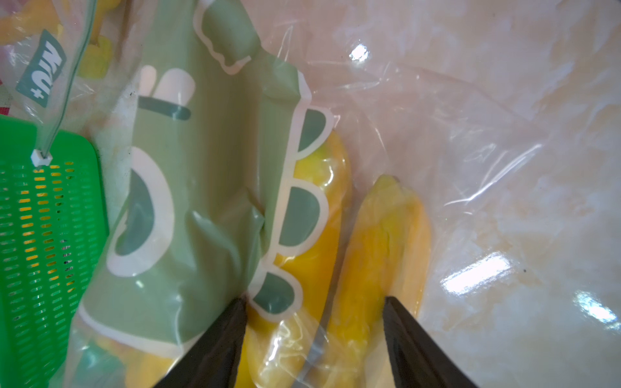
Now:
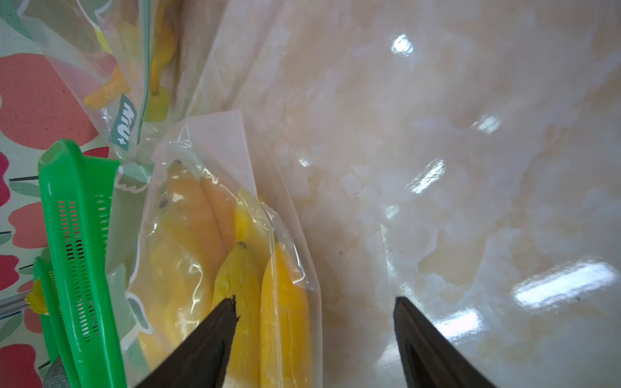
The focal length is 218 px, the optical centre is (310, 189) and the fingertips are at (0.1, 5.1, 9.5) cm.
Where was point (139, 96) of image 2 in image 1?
[74, 36]
